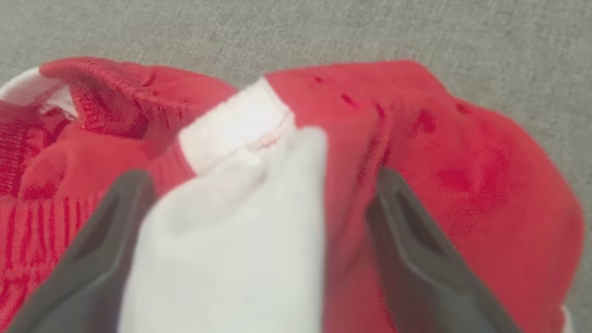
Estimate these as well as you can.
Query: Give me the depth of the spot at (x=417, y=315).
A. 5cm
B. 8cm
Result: B. 8cm
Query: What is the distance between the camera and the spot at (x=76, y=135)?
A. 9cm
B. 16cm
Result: B. 16cm
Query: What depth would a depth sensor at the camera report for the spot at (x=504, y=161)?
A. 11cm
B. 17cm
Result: A. 11cm
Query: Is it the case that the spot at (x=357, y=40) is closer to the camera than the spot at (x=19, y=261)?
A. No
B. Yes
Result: A. No
